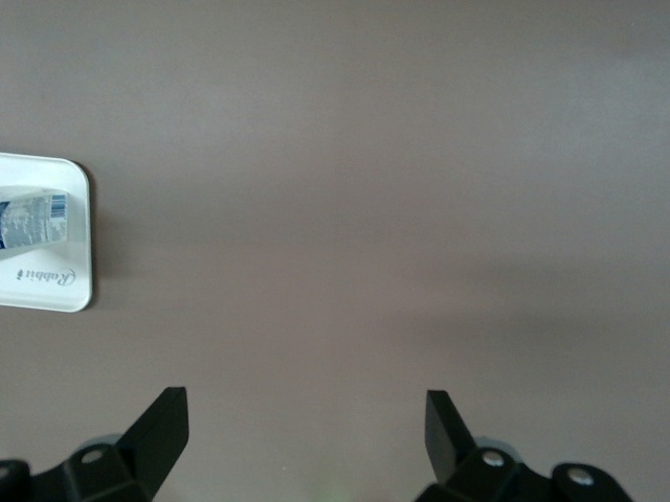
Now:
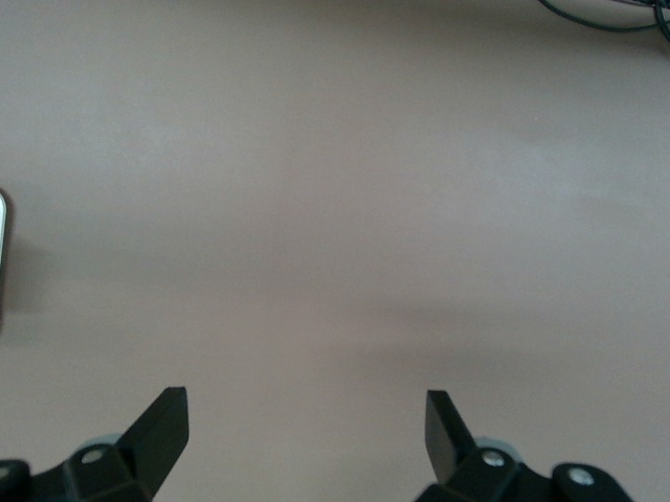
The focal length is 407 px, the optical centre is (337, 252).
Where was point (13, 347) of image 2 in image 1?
[109, 310]
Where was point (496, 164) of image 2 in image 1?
[581, 87]
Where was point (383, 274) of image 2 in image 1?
[453, 221]
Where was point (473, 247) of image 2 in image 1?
[555, 185]
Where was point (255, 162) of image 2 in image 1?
[312, 114]
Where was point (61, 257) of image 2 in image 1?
[139, 225]
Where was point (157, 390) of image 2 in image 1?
[236, 346]
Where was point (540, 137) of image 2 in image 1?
[638, 47]
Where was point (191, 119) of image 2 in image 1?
[244, 76]
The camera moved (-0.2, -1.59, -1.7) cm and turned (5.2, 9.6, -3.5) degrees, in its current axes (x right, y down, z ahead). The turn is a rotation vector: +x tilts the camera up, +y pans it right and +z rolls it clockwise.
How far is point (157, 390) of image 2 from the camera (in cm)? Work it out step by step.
Same point in image 1: (236, 346)
Lens distortion: small
With the camera's turn undone = (236, 346) rotated by (-5.2, -9.6, 3.5) degrees = (149, 384)
Shift in x = 149 - 157 = -8 px, too small to triangulate
Depth ≈ 56.6 cm
